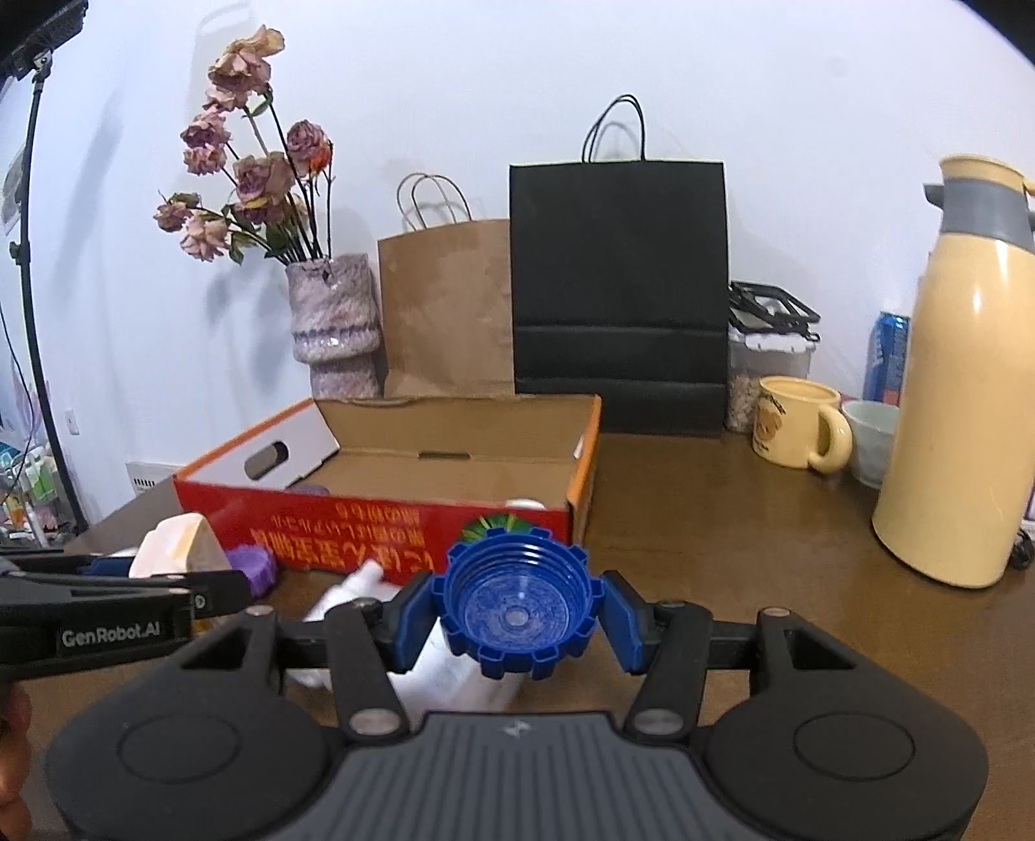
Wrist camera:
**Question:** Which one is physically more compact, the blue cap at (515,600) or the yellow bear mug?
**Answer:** The blue cap

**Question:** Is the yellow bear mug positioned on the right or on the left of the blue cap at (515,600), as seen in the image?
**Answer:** Right

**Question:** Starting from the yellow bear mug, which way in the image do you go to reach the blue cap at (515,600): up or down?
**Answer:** Down

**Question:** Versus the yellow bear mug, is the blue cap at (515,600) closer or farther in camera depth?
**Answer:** Closer

